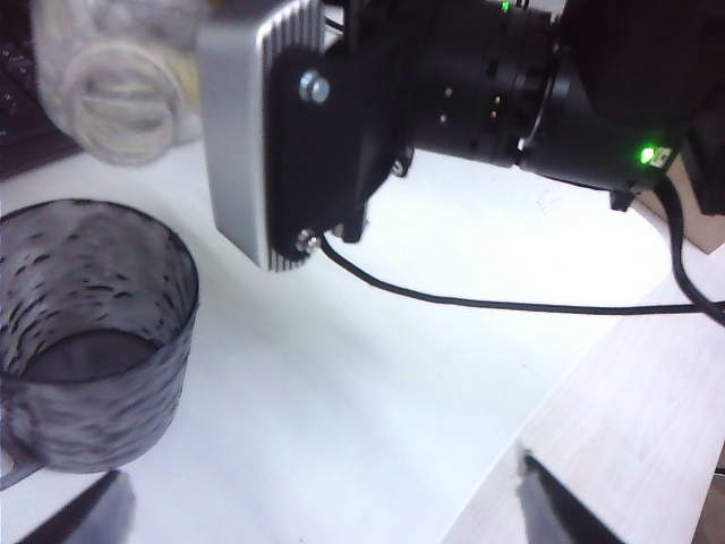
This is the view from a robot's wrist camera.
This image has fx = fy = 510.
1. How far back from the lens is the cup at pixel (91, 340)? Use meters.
0.262 m.
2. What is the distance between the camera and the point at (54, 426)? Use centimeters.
18.8 cm.
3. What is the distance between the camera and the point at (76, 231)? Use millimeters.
214 mm.
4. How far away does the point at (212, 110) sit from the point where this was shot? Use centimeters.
12.5 cm.
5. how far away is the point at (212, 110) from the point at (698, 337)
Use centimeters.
52.2 cm.
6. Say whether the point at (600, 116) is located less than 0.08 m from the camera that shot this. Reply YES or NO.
NO.
